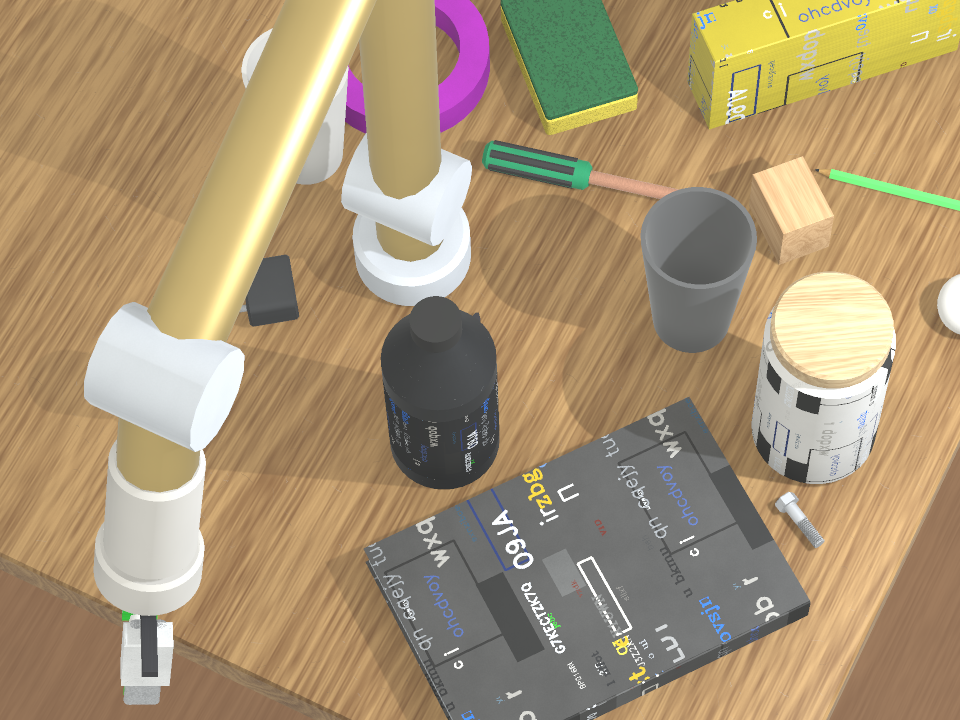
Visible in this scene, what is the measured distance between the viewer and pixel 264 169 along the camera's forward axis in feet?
4.984

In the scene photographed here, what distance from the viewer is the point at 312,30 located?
60.21 inches

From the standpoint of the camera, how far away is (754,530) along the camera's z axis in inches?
71.45

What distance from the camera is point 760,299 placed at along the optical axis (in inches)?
75.17

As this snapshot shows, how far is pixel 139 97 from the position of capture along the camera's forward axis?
198.6 centimetres

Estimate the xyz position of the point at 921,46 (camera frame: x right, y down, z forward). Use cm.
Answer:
(28.9, -20.5, 196.6)

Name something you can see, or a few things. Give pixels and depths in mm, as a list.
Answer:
- sponge (569,61): 1961 mm
- box (807,48): 1916 mm

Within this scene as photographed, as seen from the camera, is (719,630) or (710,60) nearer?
(719,630)

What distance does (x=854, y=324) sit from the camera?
5.692 feet

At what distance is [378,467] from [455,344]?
6.33 inches

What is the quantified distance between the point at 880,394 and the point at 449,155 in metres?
0.299

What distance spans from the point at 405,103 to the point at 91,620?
48.29 inches

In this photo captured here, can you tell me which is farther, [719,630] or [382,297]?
[382,297]

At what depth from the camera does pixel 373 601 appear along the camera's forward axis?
1.823m

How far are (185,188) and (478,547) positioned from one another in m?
0.327

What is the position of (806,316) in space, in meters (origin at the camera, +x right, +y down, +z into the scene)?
(0.189, -0.025, 1.738)

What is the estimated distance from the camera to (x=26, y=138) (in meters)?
1.974
